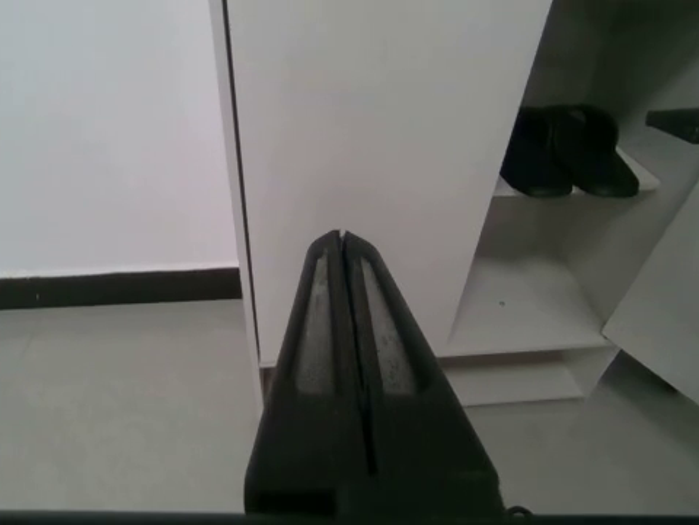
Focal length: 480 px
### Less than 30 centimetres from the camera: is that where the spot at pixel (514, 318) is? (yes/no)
No.

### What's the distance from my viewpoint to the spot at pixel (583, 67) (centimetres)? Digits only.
58.5

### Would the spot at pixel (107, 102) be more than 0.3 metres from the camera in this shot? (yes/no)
Yes.

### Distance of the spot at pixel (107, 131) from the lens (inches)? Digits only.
21.1

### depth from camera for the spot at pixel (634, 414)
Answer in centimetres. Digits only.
67.7

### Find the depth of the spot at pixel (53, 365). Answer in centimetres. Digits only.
60.6

